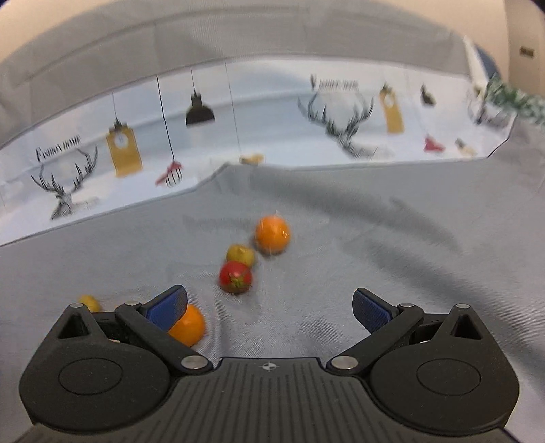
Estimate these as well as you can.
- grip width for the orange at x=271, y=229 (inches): 1.4
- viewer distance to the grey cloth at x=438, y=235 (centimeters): 21.6
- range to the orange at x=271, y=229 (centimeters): 25.0
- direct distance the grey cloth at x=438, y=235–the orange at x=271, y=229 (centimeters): 17.0
